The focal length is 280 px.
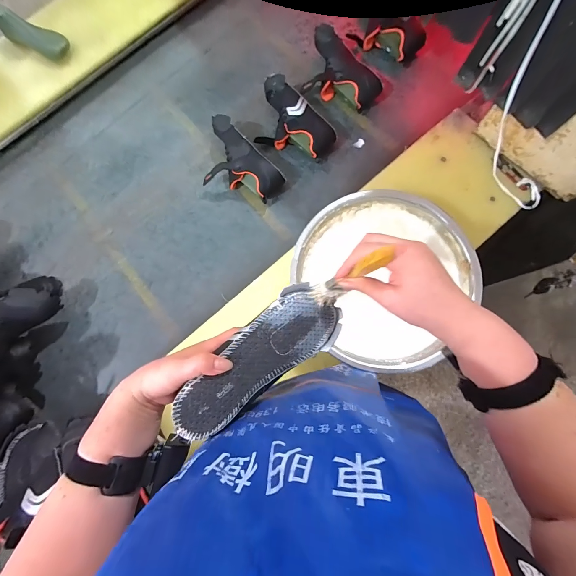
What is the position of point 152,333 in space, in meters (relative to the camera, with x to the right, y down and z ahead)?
(-0.322, 0.107, 0.671)

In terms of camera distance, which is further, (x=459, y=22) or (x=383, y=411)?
(x=459, y=22)

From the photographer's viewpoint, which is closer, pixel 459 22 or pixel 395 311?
pixel 395 311

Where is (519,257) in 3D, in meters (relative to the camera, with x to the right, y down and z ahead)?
(0.875, -0.115, 1.070)

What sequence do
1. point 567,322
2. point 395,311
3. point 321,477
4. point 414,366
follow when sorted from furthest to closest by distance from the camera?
point 567,322, point 414,366, point 395,311, point 321,477

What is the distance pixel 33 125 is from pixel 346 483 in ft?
3.658

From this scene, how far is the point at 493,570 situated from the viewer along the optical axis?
0.141 metres

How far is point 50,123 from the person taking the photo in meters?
0.793

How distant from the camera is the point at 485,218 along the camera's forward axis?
63.9 cm

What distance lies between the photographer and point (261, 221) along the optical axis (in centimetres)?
71.2

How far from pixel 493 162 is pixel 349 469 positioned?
0.730m

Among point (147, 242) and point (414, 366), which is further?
point (147, 242)

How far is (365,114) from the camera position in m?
0.753

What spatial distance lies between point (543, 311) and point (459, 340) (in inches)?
58.62

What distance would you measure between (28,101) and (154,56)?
0.364 meters

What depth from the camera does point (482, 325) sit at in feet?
0.822

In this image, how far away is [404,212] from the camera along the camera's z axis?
57.5cm

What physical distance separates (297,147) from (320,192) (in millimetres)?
136

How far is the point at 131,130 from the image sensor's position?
2.551 ft

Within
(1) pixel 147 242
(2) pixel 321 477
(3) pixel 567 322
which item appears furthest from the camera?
(3) pixel 567 322

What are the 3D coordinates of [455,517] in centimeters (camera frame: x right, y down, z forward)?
(9.8, 13.5, 16.6)

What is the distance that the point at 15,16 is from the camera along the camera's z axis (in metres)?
0.722

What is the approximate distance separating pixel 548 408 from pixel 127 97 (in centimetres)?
106.0
